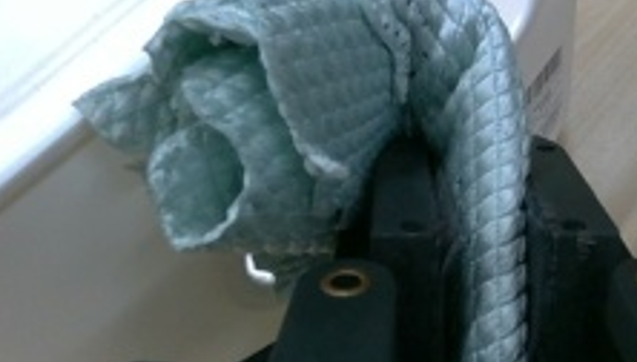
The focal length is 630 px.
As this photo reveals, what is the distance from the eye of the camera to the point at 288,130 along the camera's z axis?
8.4 centimetres

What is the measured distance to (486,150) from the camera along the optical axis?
0.09m

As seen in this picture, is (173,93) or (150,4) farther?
(150,4)

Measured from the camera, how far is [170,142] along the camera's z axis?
0.274ft

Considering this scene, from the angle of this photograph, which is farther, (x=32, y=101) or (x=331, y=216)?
(x=32, y=101)

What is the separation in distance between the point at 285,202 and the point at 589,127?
16.4 centimetres

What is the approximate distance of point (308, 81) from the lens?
8.3cm

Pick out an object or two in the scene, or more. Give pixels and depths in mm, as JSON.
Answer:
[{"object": "pale green waffle-weave cloth", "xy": [299, 96], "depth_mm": 82}]

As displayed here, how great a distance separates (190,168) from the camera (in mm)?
85

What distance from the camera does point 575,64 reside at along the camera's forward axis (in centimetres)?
22.8

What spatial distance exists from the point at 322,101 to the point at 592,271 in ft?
0.13

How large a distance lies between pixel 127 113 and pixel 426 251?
0.04 meters

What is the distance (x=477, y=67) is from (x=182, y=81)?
1.62 inches

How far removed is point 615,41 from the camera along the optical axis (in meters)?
0.23

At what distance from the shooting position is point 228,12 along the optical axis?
0.261 ft

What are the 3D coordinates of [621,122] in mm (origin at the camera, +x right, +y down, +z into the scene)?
(109, -21, 210)

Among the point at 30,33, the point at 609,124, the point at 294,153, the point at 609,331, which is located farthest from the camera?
the point at 30,33

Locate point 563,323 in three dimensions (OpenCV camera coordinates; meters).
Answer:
(0.030, 0.017, 0.073)
